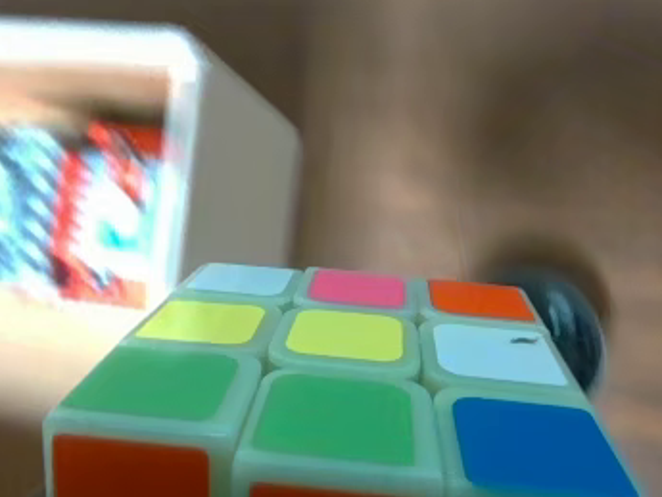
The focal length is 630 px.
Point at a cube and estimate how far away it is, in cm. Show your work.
Location: (336, 469)
Endpoints: (232, 486), (441, 492)
Span in the image = √((441 − 232)² + (492 − 486)²) = 209 px
Physical span ≈ 1.9 cm
Depth = focal length × physical span / span in the image = 630 × 1.9 / 209 = 5.7 cm
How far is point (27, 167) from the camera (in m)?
0.200
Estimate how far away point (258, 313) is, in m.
0.088
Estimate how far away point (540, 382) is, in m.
0.076
